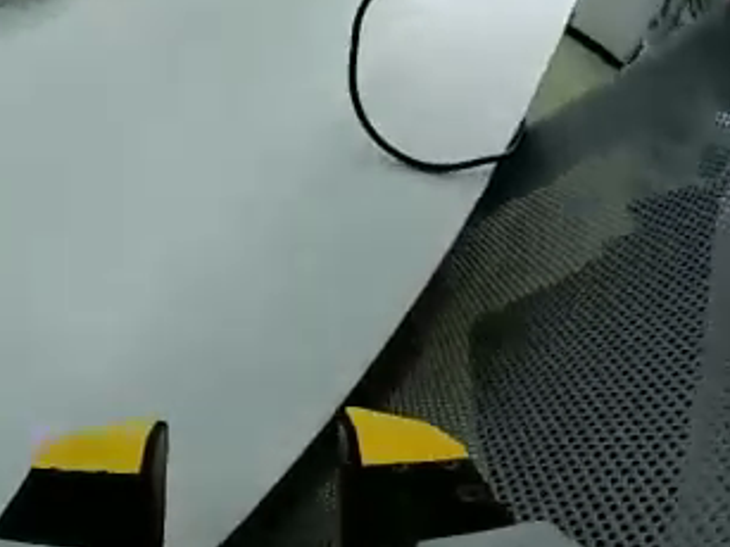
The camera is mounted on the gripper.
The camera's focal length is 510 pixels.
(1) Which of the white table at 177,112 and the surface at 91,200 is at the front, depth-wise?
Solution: Should be the surface at 91,200.
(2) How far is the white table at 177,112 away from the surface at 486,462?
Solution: ~21.2 cm
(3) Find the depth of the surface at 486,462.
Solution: The camera is 17.8 cm from the surface at 486,462.
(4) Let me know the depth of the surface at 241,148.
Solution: It's 22.9 cm away.
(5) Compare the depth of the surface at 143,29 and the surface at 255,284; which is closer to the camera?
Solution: Going with the surface at 255,284.
